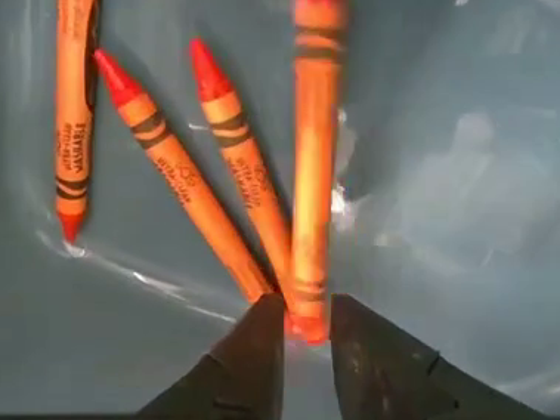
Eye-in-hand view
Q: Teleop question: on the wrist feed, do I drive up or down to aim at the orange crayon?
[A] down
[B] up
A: [B] up
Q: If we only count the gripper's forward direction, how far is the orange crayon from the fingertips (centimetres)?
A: 0.6 cm.
